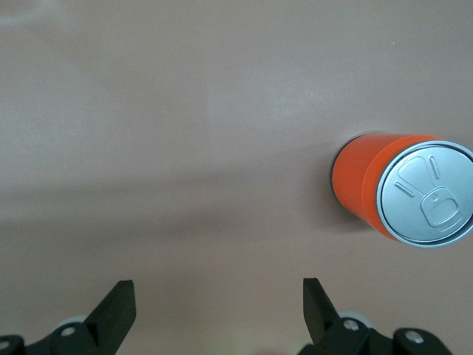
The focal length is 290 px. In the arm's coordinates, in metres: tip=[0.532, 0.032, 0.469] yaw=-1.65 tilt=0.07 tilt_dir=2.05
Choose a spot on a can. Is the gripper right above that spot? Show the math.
Can: at (406, 184)
Where the gripper would land: (243, 173)
Offset right in the image ≈ 0.247 m
Offset up in the image ≈ 0.010 m, ignoring height (the point only appears below the landing spot because of the viewpoint)
Image right, in the arm's axes = (cos(yaw), sin(yaw)) = (cos(-1.65), sin(-1.65)) = (-0.079, -0.997)
Image up, in the arm's axes = (-sin(yaw), cos(yaw)) = (0.997, -0.079)
Move = offset right × image right + offset up × image up = 0.247 × (-0.079, -0.997) + 0.010 × (0.997, -0.079) = (-0.010, -0.247) m
Goal = tip + move = (0.532, 0.032) + (-0.010, -0.247) = (0.522, -0.215) m
Distance to move = √((-0.010)² + (-0.247)²) = 0.247 m
Lined up (within 0.02 m)? 0.247 ≥ 0.02, so no
